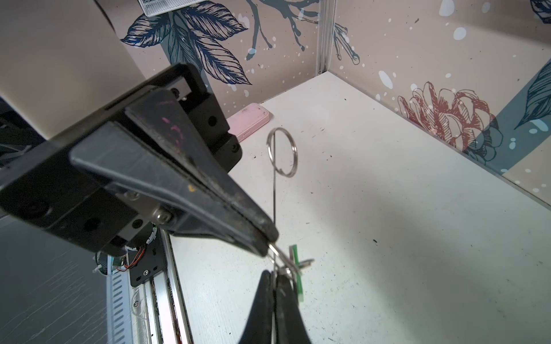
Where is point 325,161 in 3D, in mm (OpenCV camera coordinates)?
(137, -20, 524)

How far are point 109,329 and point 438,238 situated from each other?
25.74 inches

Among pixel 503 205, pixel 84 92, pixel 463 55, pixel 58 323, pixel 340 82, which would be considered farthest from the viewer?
pixel 340 82

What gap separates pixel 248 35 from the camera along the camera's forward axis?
2.001ft

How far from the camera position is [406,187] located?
455 millimetres

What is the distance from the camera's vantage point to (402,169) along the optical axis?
0.482 m

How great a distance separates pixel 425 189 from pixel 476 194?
100 mm

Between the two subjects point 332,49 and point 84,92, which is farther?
point 332,49

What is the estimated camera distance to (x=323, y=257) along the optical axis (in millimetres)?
389

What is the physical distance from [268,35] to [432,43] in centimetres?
45.9

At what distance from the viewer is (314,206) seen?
454mm

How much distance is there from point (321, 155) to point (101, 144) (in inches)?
19.85

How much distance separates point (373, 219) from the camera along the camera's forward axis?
42.1 centimetres

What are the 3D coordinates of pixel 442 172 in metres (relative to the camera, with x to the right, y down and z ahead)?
(0.403, 0.008, 0.464)

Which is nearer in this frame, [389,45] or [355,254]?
[355,254]

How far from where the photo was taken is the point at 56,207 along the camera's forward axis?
0.250 ft

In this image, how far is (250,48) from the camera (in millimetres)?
638
